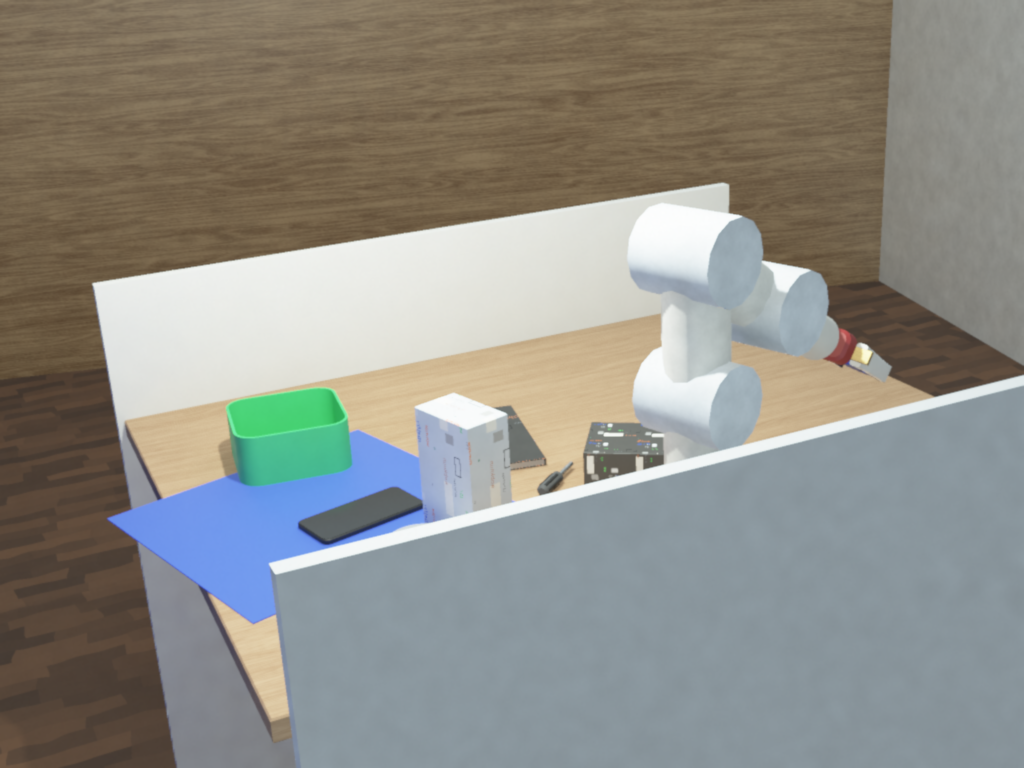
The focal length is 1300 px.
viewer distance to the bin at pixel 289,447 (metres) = 1.76
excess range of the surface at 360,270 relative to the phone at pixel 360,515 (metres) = 0.46
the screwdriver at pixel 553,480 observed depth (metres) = 1.70
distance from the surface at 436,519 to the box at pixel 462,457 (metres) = 0.12
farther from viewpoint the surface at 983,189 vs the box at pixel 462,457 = surface at 983,189
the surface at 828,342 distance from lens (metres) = 1.57
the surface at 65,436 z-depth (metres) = 4.31
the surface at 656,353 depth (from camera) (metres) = 1.46
